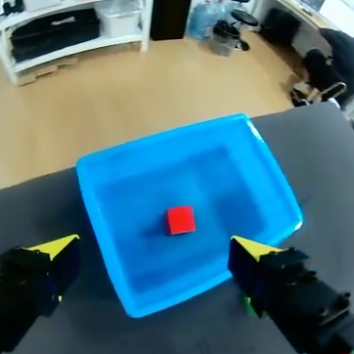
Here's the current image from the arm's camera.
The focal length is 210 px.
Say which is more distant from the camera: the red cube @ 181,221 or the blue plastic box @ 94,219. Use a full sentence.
When the red cube @ 181,221 and the blue plastic box @ 94,219 are compared by camera distance, the farther is the red cube.
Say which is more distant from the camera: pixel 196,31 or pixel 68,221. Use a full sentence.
When pixel 196,31 and pixel 68,221 are compared by camera distance, the farther is pixel 196,31.
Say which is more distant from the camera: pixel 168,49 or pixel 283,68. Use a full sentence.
When pixel 168,49 and pixel 283,68 are compared by camera distance, the farther is pixel 283,68.
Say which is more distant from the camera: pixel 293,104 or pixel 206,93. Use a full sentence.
When pixel 293,104 and pixel 206,93 are compared by camera distance, the farther is pixel 293,104.
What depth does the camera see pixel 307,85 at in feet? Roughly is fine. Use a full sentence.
The estimated depth of pixel 307,85 from the camera is 5 ft.
